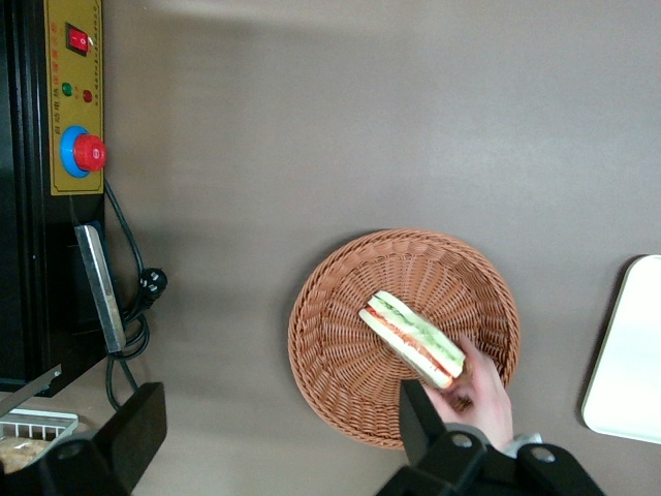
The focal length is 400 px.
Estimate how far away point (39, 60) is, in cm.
39.6
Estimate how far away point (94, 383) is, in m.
0.584
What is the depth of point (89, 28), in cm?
46.8
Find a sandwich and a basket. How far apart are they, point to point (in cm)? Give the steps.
Sandwich: at (413, 338), depth ≈ 47.9 cm
Basket: at (340, 351), depth ≈ 55.7 cm
Difference across the image ≈ 9.3 cm
Depth difference = 55.7 - 47.9 = 7.8 cm
Straight-line distance = √(difference across the image² + depth difference²) = √(9.3² + 7.8²) = 12.1 cm
